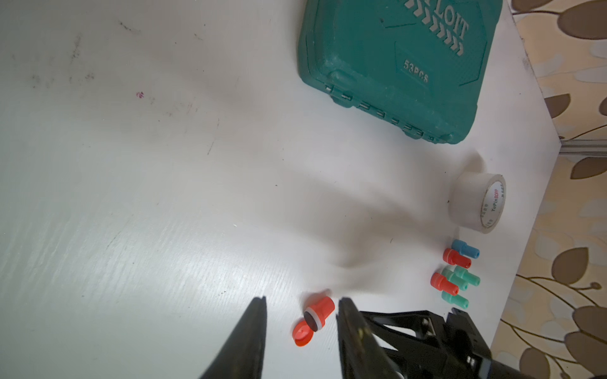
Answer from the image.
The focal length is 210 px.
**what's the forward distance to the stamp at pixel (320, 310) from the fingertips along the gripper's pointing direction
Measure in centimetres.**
10.5

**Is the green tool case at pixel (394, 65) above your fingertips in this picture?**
yes

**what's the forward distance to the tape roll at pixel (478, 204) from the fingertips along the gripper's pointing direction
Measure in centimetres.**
23.3

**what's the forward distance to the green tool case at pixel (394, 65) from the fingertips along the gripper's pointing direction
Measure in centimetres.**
16.2

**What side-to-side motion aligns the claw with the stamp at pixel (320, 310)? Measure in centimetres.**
right by 2.2

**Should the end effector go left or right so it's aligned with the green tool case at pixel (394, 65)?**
right

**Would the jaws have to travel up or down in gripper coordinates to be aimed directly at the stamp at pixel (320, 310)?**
down

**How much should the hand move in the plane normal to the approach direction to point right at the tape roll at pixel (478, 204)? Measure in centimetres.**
right by 28.6; down by 8.7

